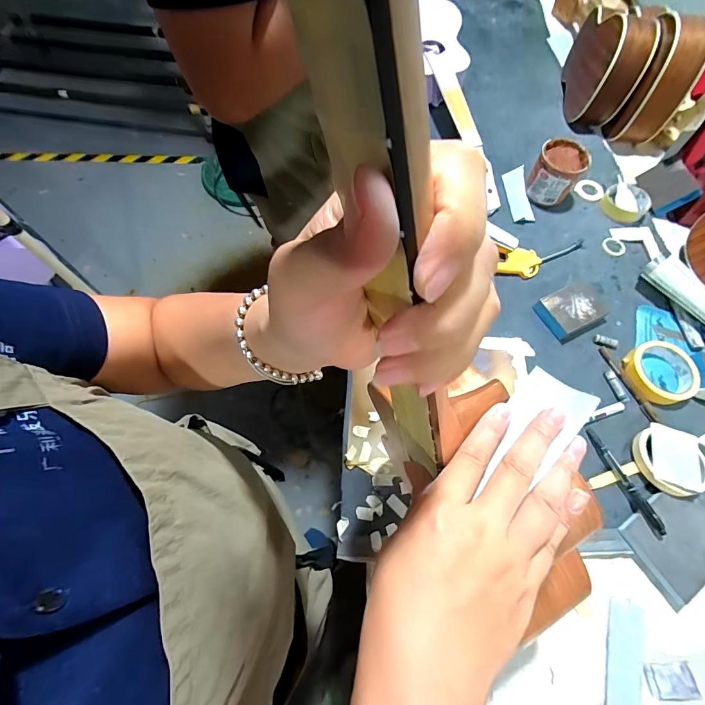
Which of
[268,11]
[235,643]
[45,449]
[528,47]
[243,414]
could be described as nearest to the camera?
[45,449]

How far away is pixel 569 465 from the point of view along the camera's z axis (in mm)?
201

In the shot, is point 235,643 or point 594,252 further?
point 594,252

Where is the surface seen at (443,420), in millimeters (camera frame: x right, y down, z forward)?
(52, 39, 205)

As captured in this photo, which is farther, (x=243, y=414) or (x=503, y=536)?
(x=243, y=414)

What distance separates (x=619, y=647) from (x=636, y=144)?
0.900 m

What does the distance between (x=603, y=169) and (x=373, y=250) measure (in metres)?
0.920

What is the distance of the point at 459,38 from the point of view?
784mm

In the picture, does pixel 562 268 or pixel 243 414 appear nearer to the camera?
pixel 562 268

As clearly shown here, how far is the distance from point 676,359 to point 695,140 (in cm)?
43.9

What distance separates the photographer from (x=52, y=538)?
153mm

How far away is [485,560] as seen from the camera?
16.7 cm

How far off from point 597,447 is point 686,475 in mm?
104

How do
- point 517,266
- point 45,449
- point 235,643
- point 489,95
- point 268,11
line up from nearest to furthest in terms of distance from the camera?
point 45,449
point 235,643
point 268,11
point 517,266
point 489,95

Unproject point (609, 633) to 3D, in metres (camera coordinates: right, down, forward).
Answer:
(0.309, 0.339, 0.438)

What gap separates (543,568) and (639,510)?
416 millimetres

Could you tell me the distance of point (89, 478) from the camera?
171 millimetres

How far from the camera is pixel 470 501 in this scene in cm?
18.7

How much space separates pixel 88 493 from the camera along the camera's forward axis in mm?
168

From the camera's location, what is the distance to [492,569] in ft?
0.544

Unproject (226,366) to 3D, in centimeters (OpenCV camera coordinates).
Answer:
(-8.3, 0.9, 24.0)

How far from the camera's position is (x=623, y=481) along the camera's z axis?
1.610 feet

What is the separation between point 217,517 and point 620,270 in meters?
0.738
